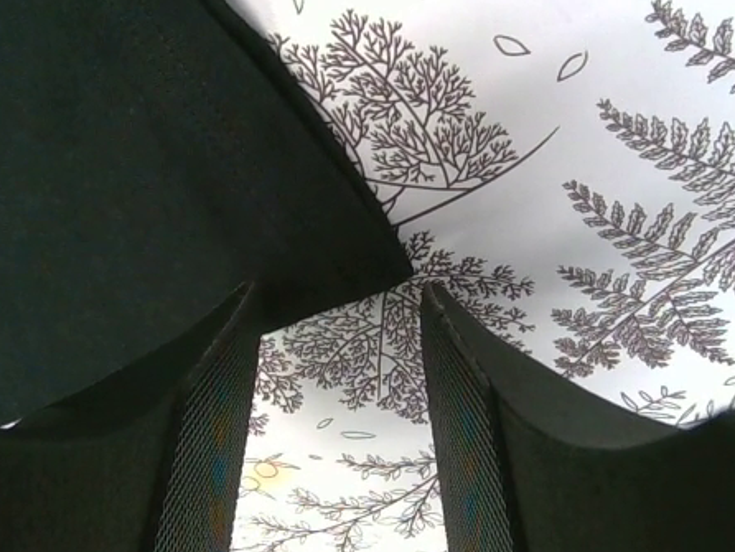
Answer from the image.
Q1. right or left: where does the black cloth near (x=68, y=150) have to go to get to the table cover near (x=577, y=33)?
[A] right
[B] left
A1. [A] right

Q2. If the table cover near (x=577, y=33) is your reference, is the black cloth near (x=68, y=150) up or down in this image?
[A] down
[B] up
A2. [A] down

